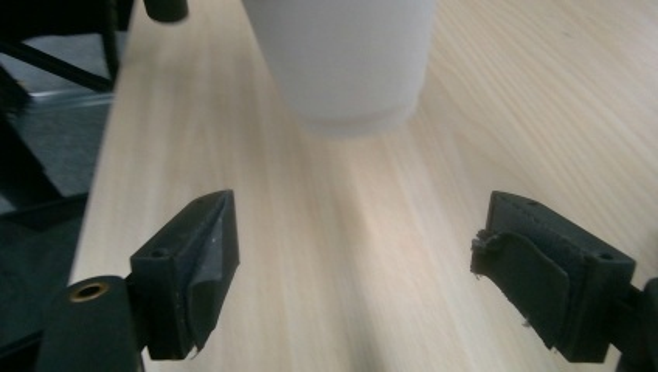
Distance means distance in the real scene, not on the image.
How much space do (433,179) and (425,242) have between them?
0.044 meters

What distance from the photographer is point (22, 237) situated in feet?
0.906

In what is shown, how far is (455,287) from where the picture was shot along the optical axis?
17.3 centimetres

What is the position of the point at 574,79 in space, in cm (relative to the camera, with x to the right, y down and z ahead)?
(19.2, -8.3, 26.1)

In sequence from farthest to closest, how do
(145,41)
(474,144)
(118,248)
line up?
(145,41)
(474,144)
(118,248)

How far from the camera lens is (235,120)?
0.239m

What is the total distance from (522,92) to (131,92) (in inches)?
11.67

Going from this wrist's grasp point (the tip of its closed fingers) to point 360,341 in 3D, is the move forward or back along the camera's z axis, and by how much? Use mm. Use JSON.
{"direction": "forward", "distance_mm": 47}

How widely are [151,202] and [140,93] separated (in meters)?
0.102

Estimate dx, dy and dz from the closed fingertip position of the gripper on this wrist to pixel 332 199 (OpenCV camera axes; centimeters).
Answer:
(-0.6, 0.1, 9.1)

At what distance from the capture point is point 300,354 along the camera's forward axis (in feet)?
0.514

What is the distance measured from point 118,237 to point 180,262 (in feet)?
0.501

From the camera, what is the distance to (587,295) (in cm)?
6.4

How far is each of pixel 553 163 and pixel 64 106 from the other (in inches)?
45.45

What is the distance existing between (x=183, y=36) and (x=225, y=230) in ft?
0.890

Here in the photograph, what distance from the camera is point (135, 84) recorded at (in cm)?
26.0

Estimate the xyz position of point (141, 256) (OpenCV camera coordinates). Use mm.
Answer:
(-35, 13, 64)

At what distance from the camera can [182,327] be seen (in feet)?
0.218

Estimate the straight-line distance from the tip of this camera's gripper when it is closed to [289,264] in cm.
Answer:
8.2

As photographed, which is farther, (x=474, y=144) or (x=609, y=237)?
(x=474, y=144)

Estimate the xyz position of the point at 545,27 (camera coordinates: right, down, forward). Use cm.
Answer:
(19.5, -14.2, 29.9)

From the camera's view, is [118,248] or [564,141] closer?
[118,248]

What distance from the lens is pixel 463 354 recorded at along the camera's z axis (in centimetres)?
15.6

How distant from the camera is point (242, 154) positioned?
22.2 cm

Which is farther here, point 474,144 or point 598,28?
point 598,28

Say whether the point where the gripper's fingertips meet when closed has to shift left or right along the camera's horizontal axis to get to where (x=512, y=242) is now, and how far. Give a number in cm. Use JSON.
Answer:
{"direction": "right", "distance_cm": 3.7}

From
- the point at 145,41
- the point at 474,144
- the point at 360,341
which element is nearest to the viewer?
the point at 360,341
